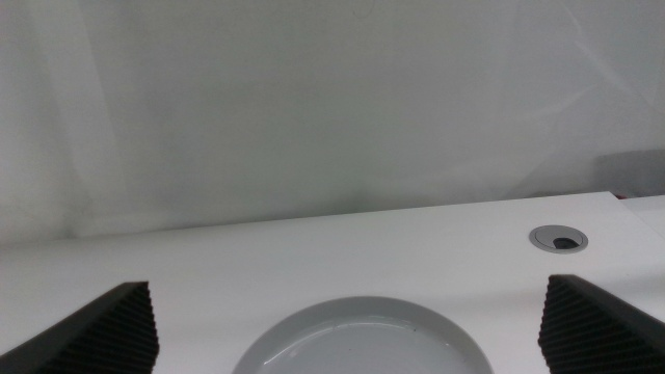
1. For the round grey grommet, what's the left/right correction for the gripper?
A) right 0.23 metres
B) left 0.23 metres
A) right 0.23 metres
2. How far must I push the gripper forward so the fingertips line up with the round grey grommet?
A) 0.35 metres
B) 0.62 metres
A) 0.35 metres
